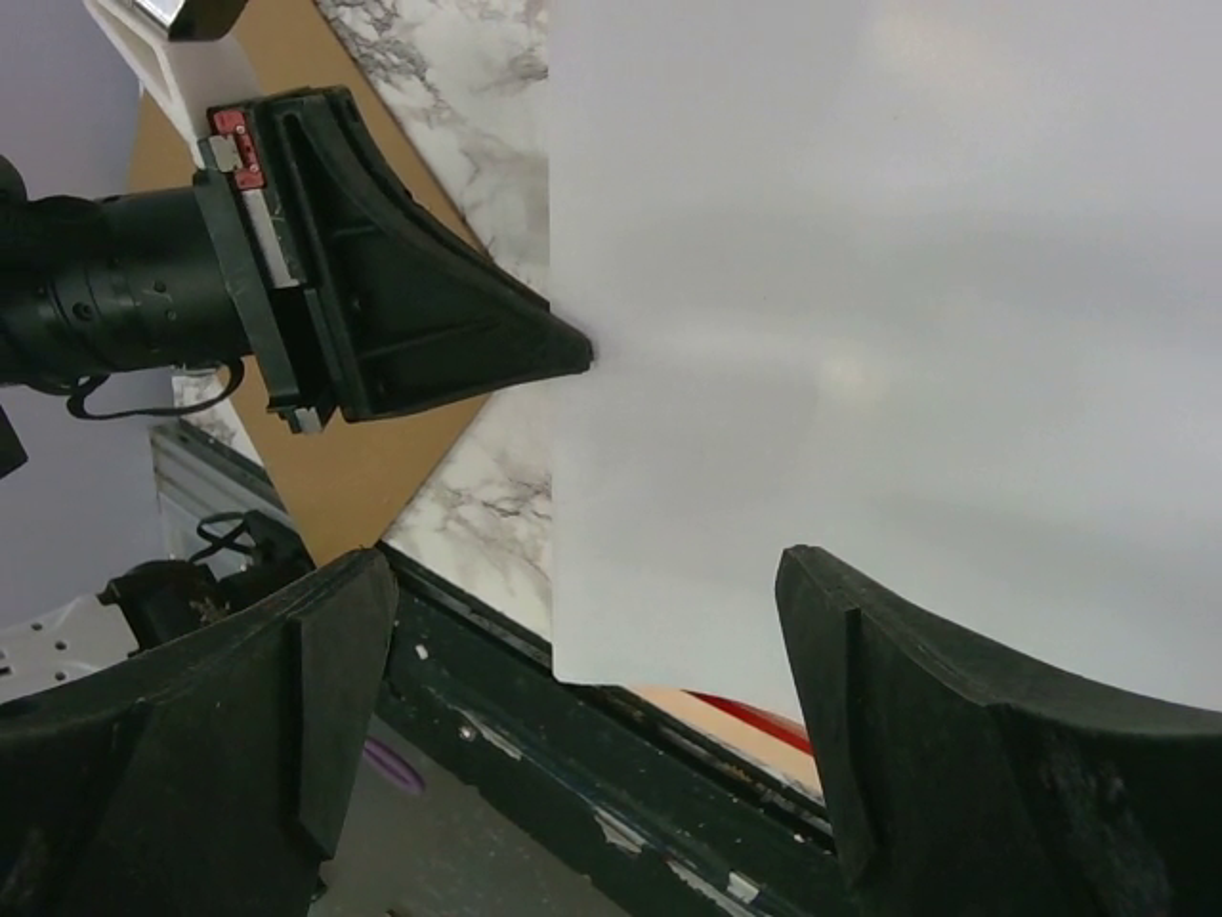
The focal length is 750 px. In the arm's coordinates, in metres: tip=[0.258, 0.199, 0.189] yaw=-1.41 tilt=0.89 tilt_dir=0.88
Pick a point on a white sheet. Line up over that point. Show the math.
White sheet: pixel (888, 253)
Spot straight below the gripper: (884, 429)
Gap right in the picture ~ -0.003 m
Gap up in the picture ~ 0.062 m
Picture right, in the arm's axes = (cos(yaw), sin(yaw)) = (cos(-1.41), sin(-1.41)) = (0.160, -0.987)
Picture up, in the arm's axes = (-sin(yaw), cos(yaw)) = (0.987, 0.160)
Move = gap right * picture right + gap up * picture up = -0.003 * (0.160, -0.987) + 0.062 * (0.987, 0.160) = (0.061, 0.013) m
Goal = tip + move = (0.258, 0.199) + (0.061, 0.013) = (0.319, 0.212) m
Distance to move = sqrt(0.061**2 + 0.013**2) = 0.062 m
Lined up already (within 0.02 m)? 0.062 >= 0.02, so no
